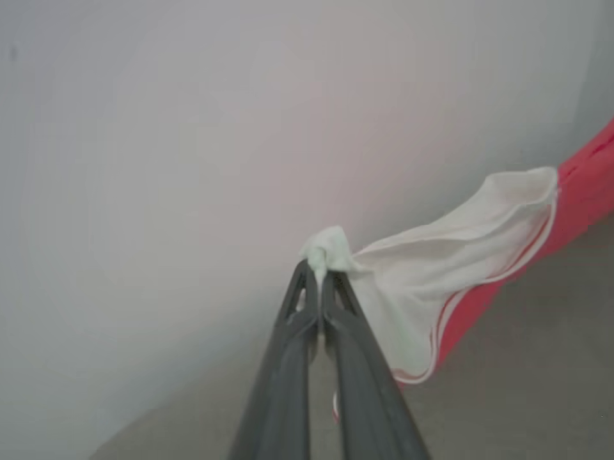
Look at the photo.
[request] How far does the camera sit from point (125, 386)?
[A] 494 millimetres
[B] 973 millimetres
[reply] A
[request] distance from camera to point (612, 328)?
[A] 267 millimetres
[B] 150 millimetres
[reply] A
[request] Can you tell how far point (160, 326) is from the camera?
[A] 818 millimetres
[B] 455 millimetres
[reply] B
[request] Which one is less deep in the scene, point (591, 441) or point (208, 294)?
[A] point (591, 441)
[B] point (208, 294)
[reply] A
[request] Taking 200 millimetres as the threshold, is point (526, 436) beyond it from the camera?
[A] No
[B] Yes
[reply] B
[request] Depth to point (272, 246), please.
[A] 244 millimetres
[B] 441 millimetres
[reply] B
[request] Straight-line distance, point (591, 441) to point (208, 294)?
[A] 268 millimetres
[B] 425 millimetres
[C] 106 millimetres
[D] 169 millimetres
[reply] B
